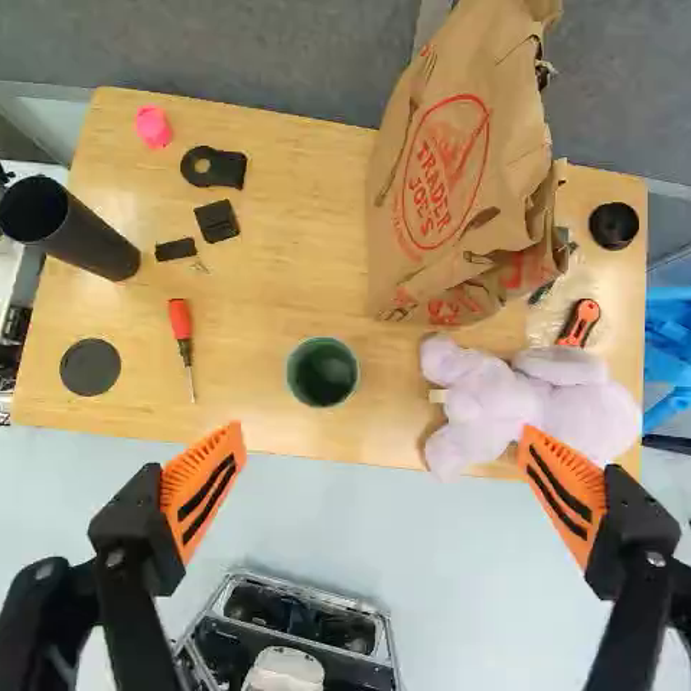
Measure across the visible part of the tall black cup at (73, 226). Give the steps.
Physical size ≈ 7.7 cm
Endpoints: (58, 256), (84, 205)
Size in pixels = √((84 − 58)² + (256 − 205)²) = 57 px
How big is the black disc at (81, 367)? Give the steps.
Physical size ≈ 9.8 cm
Endpoints: (59, 367), (120, 367)
Size in pixels = 120 − 59 = 61 px
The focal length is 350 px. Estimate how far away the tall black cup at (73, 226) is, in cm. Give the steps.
Depth = focal length × physical size ÷ size in pixels = 350 × 7.7 ÷ 57 = 47.3 cm
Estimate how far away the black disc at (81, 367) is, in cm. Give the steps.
Depth = focal length × physical size ÷ size in pixels = 350 × 9.8 ÷ 61 = 56.2 cm
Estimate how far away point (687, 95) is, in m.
0.530
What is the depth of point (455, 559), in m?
1.234
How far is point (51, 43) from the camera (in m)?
0.562
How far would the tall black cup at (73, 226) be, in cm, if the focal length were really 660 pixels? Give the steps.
Depth = focal length × physical size ÷ size in pixels = 660 × 7.7 ÷ 57 = 89.2 cm
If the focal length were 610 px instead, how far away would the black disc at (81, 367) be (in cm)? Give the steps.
Depth = focal length × physical size ÷ size in pixels = 610 × 9.8 ÷ 61 = 98.0 cm
